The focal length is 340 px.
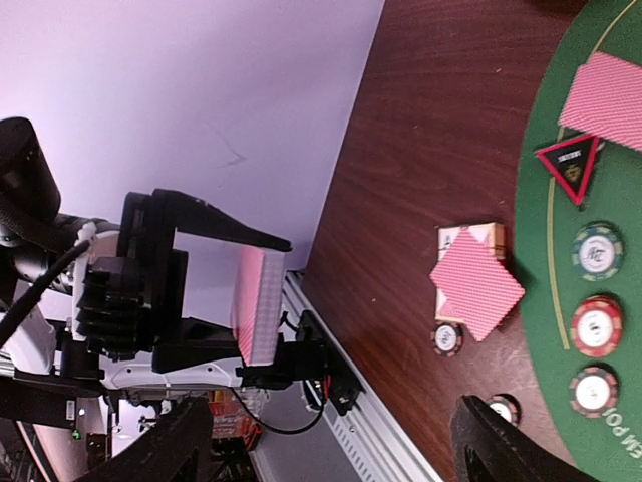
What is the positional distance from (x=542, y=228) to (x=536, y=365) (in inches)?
4.52

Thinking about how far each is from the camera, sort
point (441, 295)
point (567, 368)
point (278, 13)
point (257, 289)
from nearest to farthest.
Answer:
point (257, 289), point (567, 368), point (441, 295), point (278, 13)

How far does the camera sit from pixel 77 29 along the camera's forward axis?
358 millimetres

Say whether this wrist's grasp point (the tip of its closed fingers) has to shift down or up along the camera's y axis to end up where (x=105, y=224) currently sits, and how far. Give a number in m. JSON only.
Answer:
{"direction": "up", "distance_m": 0.064}

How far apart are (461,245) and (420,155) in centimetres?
14.1

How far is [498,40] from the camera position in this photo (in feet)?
0.950

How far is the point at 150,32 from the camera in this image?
412 millimetres

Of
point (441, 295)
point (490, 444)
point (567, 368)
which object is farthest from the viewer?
point (441, 295)

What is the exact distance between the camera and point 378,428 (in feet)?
1.300

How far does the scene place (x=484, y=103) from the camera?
31.0 centimetres

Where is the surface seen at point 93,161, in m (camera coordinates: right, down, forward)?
(-0.384, -0.128, 0.463)

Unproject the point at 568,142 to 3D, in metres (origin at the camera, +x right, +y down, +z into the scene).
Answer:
(0.194, -0.077, 0.218)

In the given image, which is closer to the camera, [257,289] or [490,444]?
[490,444]

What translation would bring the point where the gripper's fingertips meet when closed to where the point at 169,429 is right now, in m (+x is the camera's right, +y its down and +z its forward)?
(-0.042, -0.006, -0.020)

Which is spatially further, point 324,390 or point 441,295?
point 324,390

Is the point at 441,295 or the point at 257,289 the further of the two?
the point at 441,295

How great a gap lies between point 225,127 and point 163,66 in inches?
5.80

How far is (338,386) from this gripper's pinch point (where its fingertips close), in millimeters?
417

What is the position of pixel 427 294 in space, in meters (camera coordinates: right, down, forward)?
(0.112, 0.062, 0.360)

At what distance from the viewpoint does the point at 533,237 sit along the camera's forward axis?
0.254m

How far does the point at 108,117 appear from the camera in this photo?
44.4 centimetres

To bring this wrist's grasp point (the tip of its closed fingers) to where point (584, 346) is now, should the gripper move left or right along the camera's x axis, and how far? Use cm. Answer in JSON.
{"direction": "right", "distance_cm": 18.6}

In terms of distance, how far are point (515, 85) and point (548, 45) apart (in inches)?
2.17

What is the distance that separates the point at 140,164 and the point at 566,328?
1.980ft

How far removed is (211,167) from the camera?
21.63 inches

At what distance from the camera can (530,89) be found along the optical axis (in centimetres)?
26.0

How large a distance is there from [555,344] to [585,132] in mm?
170
